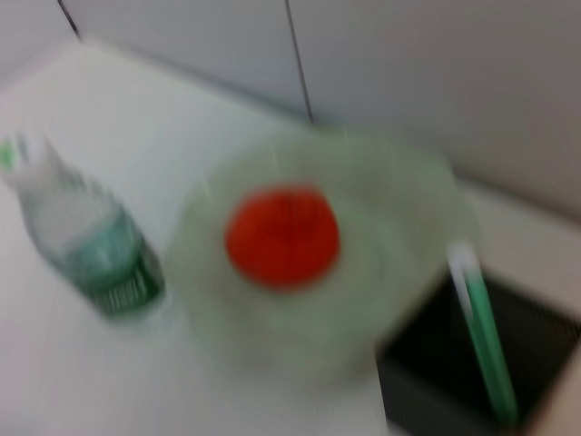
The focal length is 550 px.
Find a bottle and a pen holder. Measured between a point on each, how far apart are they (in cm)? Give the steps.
Bottle: at (79, 227), depth ~ 33.2 cm
Pen holder: at (430, 377), depth ~ 27.1 cm
Offset across the image ~ 20.9 cm
Depth offset = 33.2 - 27.1 = 6.1 cm
Straight-line distance = sqrt(offset across the image**2 + depth offset**2) = sqrt(20.9**2 + 6.1**2) = 21.8 cm
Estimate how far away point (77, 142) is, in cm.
63.6
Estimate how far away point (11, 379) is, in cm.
43.1
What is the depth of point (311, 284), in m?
0.42
